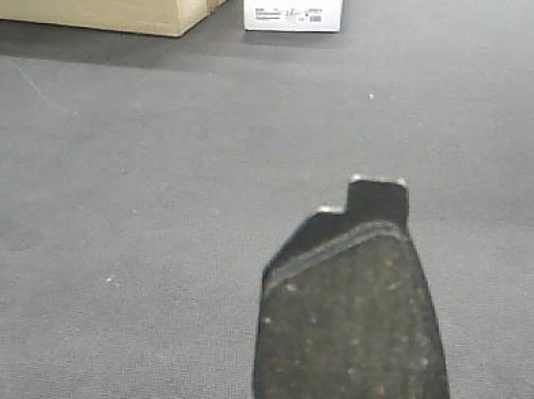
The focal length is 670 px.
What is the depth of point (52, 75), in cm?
84.3
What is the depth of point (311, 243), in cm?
11.7
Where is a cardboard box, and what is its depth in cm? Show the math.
Location: (268, 10)
Endpoints: (243, 11), (341, 11)
Span in the image = 341 - 243 = 98 px
Real span ≈ 13.9 cm
Distance = focal length × real span / span in the image = 670 × 13.9 / 98 = 95.0 cm
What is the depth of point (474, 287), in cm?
53.3
